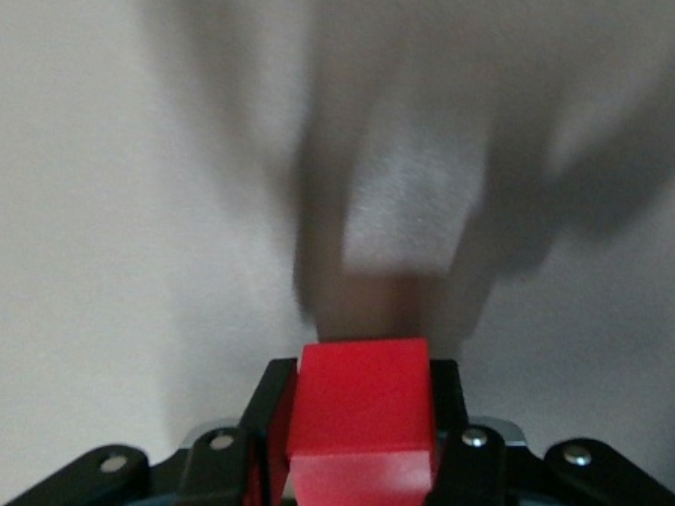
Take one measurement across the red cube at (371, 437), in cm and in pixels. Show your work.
Real size ≈ 3.3 cm
Opposite edges: (287, 443), (434, 433)
Apparent size = √((434 - 287)² + (443 - 433)²) = 147 px
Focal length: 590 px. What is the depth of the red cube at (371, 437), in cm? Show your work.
Depth = focal length · real size / apparent size = 590 · 3.3 / 147 = 13.2 cm
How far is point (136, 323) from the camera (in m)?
0.167
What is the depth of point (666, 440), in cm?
17.8
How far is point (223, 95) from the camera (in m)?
0.131
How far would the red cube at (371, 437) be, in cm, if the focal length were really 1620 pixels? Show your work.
Depth = focal length · real size / apparent size = 1620 · 3.3 / 147 = 36.4 cm
